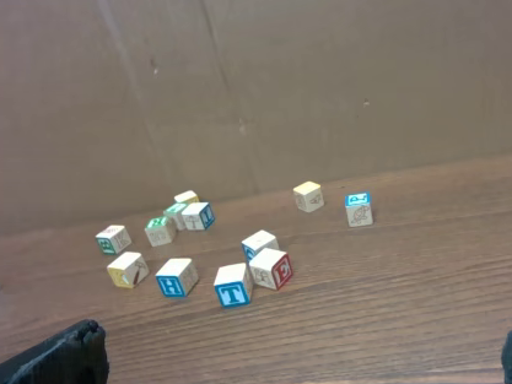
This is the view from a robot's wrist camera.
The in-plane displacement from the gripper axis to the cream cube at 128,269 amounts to 222 mm to the left and 198 mm down.
